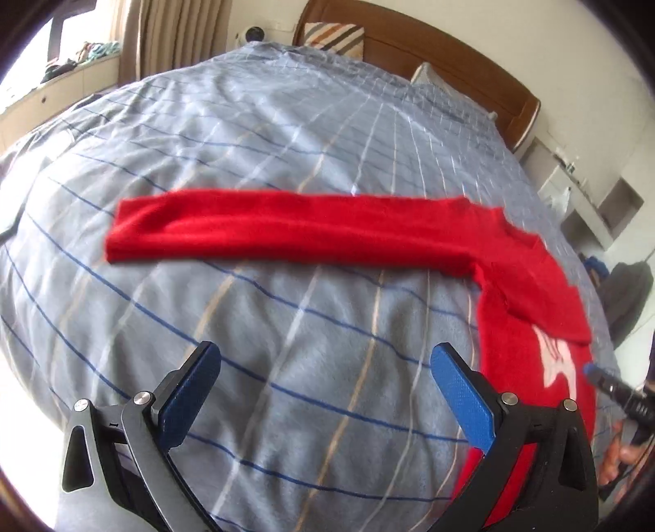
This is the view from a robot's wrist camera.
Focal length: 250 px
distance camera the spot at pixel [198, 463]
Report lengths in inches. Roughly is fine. Close to 4 in.
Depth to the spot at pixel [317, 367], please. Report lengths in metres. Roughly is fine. 0.14 m or so.
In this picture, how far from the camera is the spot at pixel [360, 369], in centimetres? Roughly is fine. 15 cm from the camera.
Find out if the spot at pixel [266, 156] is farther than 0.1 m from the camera yes
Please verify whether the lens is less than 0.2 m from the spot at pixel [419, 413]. yes
